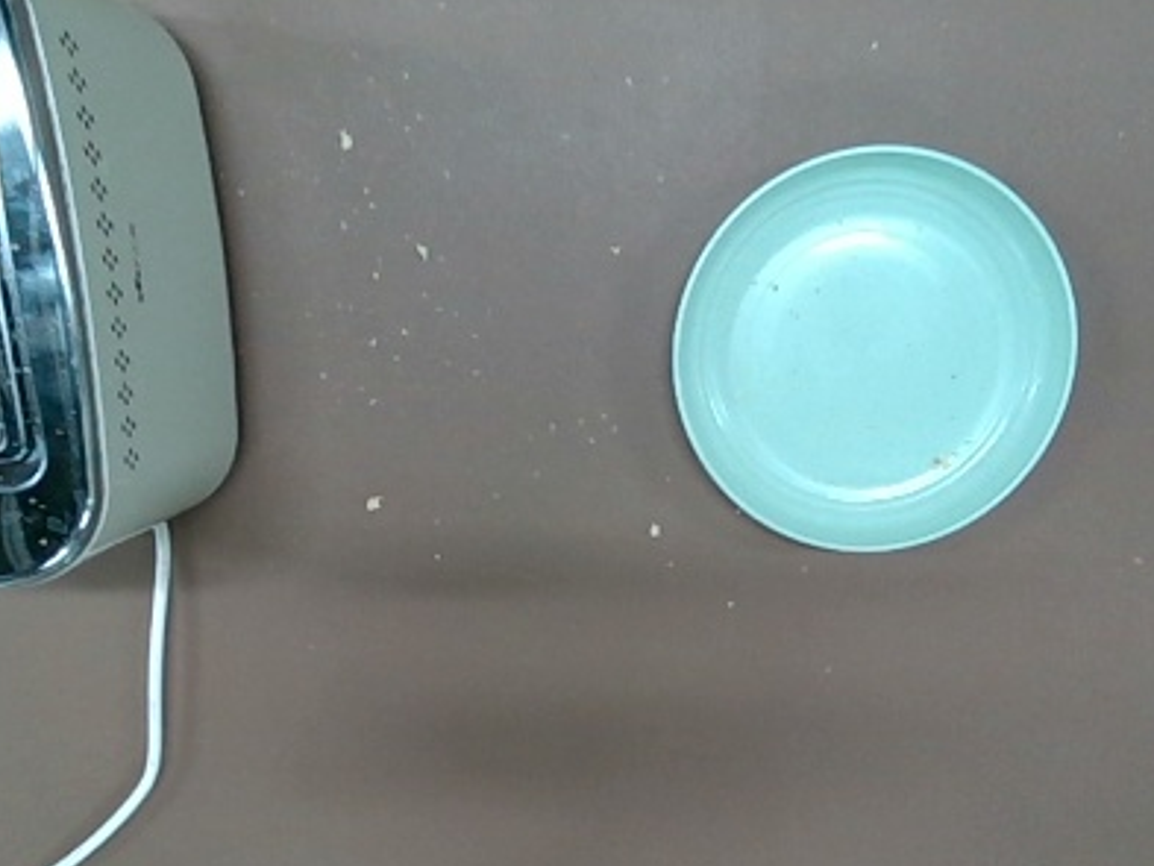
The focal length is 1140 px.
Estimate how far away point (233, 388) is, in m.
0.582
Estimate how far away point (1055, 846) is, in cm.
64.8
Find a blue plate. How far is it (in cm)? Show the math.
Position in the image: (879, 312)
Edge pixels: (673, 349), (1076, 349)
Span in the image = 1076 - 673 = 403 px
Physical span ≈ 19.9 cm
Depth = focal length * physical span / span in the image = 1140 * 19.9 / 403 = 56.3 cm
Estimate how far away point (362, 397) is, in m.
0.599
